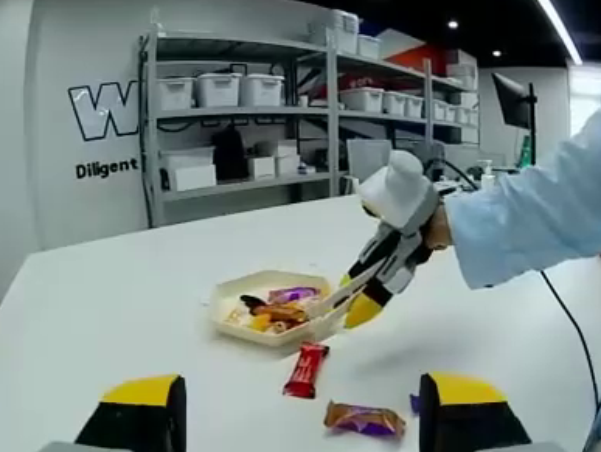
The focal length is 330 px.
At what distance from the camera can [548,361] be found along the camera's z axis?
1.095 feet

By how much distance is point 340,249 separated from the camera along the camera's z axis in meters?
0.830

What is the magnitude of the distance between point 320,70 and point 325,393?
343.8 centimetres

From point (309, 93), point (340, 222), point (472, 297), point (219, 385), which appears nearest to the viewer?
point (219, 385)

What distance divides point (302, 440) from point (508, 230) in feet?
1.032

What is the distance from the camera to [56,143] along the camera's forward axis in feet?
6.633

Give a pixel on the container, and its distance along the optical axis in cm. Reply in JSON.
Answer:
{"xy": [264, 308], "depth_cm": 49.8}

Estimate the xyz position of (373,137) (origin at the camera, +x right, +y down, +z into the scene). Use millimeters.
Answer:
(879, -1073, 3806)

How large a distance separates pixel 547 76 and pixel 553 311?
19.246 feet

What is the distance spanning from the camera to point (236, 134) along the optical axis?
8.823 feet

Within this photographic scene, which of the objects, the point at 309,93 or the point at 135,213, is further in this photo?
the point at 309,93

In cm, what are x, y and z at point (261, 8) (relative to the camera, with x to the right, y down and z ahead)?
(-39.6, -220.4, 278.5)

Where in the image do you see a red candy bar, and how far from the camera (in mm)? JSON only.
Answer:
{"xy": [308, 368], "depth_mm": 370}

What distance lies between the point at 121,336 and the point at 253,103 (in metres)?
2.113

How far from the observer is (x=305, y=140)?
3.264m

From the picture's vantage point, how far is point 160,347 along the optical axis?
1.398 ft

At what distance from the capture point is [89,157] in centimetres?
221.0

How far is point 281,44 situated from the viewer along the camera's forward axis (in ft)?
7.812

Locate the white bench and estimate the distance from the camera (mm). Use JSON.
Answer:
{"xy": [111, 328], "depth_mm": 463}

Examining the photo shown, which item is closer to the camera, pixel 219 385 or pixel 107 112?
pixel 219 385
